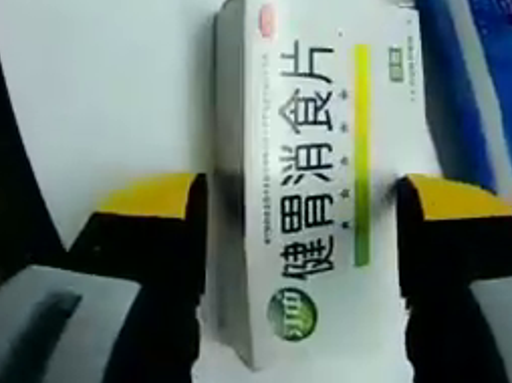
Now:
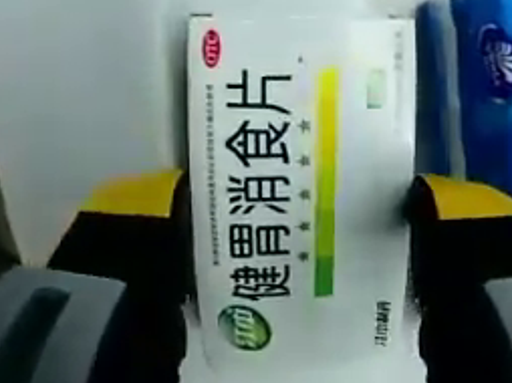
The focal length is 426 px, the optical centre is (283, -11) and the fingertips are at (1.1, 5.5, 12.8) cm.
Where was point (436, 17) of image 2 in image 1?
out of view
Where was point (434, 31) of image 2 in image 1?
[438, 6]
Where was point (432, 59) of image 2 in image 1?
[437, 33]
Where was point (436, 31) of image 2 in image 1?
[441, 5]
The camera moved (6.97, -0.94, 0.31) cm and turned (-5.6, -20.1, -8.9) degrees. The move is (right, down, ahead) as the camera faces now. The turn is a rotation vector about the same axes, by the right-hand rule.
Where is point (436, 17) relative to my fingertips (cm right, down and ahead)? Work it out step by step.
Match in image 1: out of view, so can't triangulate
Estimated depth: about 13.9 cm
Right of the camera: about 5.2 cm
Down from the camera: about 0.9 cm
From the fingertips = (right, down, depth) - fingertips = (5.2, 0.9, 13.9) - (1.1, 5.5, 12.8) = (4.1, -4.6, 1.1) cm
Between the fingers? no
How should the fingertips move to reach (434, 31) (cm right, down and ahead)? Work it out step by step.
Match in image 1: (438, 6)
Lens distortion: small
With the camera's turn undone = (438, 6) rotated by (5.6, 20.1, 8.9) degrees = (638, 6)
Disparity in x = 638 - 434 = 204 px
Pixels from centre = 638 - 283 = 355 px
Depth = (focal length * move right - pixels from centre * move ahead) / disparity = (426 * 6.97 - 355 * 0.31) / 204 = (2969.22 - 110.05) / 204 = 2859.17 / 204 = 14.0 cm
Right of the camera: about 5.2 cm
Down from the camera: about 1.4 cm
From the fingertips = (right, down, depth) - fingertips = (5.2, 1.4, 14.0) - (1.1, 5.5, 12.8) = (4.1, -4.1, 1.2) cm
Between the fingers? no
